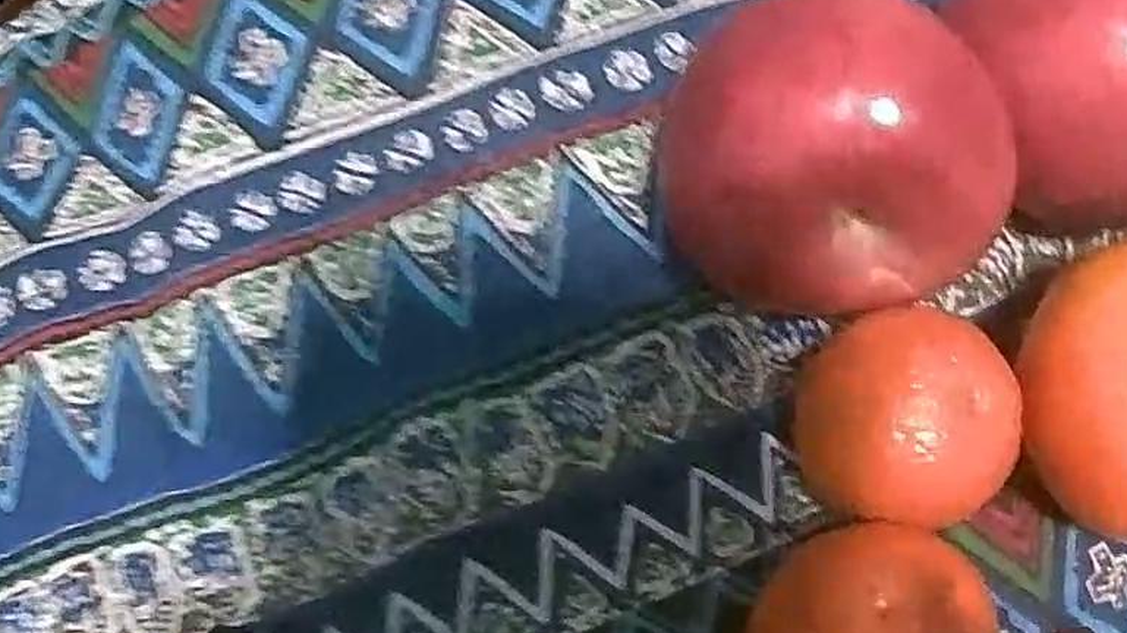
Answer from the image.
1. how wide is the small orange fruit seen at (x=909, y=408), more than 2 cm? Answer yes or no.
yes
